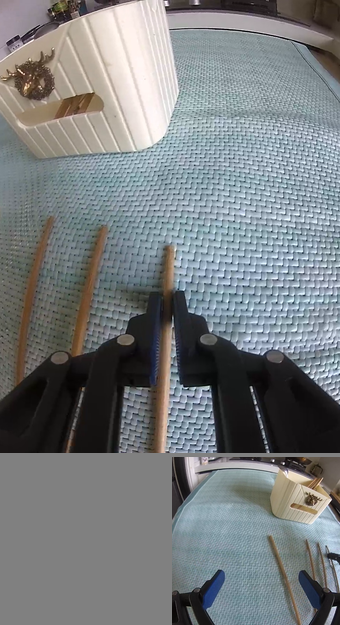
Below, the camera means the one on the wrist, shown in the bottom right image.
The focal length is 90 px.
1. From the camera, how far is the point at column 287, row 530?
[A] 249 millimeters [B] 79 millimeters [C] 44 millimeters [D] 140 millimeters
A
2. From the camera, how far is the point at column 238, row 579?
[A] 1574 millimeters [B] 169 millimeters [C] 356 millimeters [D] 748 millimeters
B
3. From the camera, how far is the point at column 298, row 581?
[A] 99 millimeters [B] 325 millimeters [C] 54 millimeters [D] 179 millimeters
D
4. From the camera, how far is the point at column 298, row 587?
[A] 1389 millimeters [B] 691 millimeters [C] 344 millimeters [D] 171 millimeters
D
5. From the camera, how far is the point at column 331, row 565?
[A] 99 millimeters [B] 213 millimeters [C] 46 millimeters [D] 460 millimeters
B
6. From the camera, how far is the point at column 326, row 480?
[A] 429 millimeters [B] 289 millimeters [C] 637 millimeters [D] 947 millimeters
C
